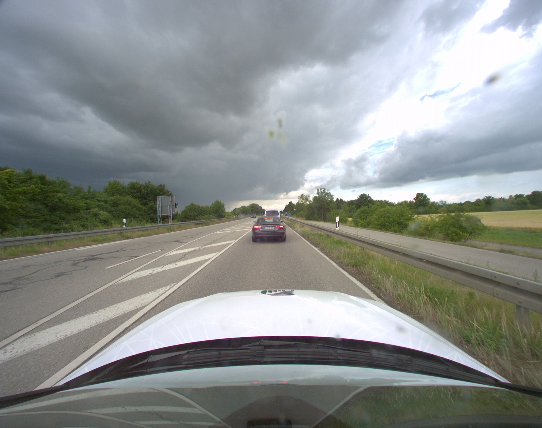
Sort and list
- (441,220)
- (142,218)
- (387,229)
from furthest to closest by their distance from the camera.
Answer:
(142,218) → (387,229) → (441,220)

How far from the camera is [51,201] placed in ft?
59.7

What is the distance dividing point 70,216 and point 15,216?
182 inches

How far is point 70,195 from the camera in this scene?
22822 mm

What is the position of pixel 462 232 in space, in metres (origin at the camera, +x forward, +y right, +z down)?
(10.66, 9.85, 1.05)

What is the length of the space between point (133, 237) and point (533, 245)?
24587 mm

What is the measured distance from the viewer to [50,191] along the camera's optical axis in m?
18.8

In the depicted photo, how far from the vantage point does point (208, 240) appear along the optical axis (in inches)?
467

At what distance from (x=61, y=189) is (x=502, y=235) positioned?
4289 cm

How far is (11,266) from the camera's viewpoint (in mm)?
6360

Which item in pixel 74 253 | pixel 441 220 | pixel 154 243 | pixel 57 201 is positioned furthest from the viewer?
pixel 57 201

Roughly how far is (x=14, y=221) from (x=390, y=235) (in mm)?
26122

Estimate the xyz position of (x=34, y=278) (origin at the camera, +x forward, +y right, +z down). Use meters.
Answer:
(5.12, -6.06, 1.64)

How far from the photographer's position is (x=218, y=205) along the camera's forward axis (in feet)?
164

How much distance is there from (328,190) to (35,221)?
118 feet

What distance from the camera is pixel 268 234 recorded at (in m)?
10.2

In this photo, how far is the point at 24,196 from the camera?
17.0 m

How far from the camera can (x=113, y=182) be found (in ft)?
107

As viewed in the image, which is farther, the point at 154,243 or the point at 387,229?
the point at 387,229

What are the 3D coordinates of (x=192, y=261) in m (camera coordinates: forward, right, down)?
(6.61, -2.70, 1.56)

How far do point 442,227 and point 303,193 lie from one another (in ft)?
137

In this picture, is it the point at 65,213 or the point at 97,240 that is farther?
the point at 65,213

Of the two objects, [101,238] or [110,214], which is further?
[110,214]
